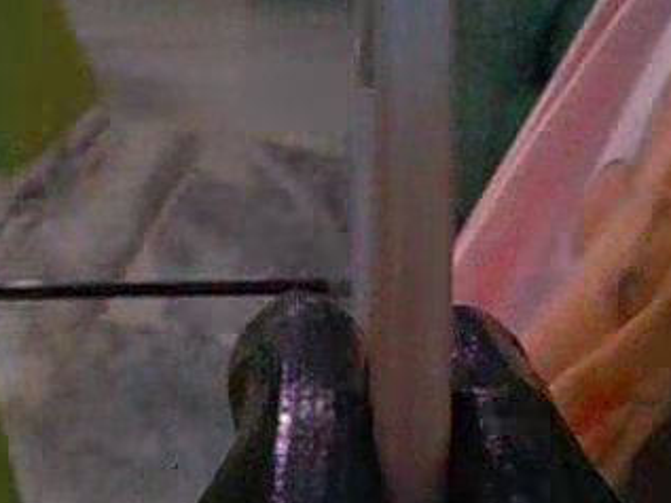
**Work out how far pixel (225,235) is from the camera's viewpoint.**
The depth is 100.6 centimetres.

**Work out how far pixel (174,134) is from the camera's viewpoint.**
The depth is 109.4 centimetres.

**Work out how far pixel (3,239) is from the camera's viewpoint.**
The depth is 94.3 centimetres.

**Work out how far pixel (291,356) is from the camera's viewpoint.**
The depth is 7.3 centimetres.

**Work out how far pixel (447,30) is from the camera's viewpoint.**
The depth is 7.3 centimetres.

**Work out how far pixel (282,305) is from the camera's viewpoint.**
The depth is 8.4 centimetres.

